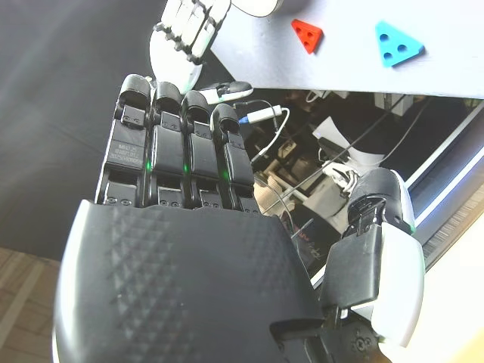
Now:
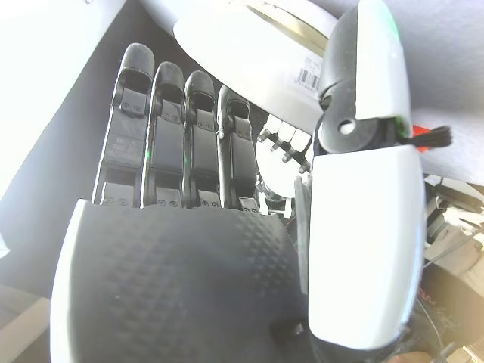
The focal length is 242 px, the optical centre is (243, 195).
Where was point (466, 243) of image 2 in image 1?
[335, 196]
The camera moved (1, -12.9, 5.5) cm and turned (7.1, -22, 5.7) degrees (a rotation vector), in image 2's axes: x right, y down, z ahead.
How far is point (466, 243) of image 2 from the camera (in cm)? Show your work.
Same point in image 1: (335, 196)
Lens distortion: too large to triangulate
Depth by eye ~ 97.1 cm
